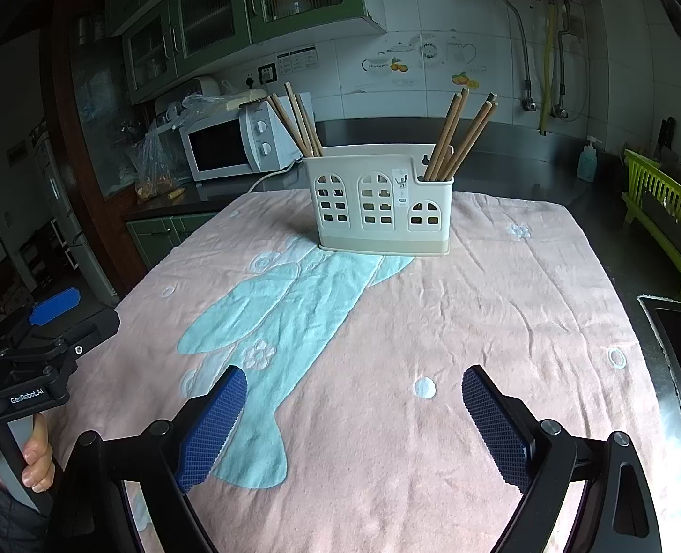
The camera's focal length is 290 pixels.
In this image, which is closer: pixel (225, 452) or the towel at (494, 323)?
pixel (225, 452)
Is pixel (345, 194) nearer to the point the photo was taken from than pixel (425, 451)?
No.
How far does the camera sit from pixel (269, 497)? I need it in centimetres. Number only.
17.1
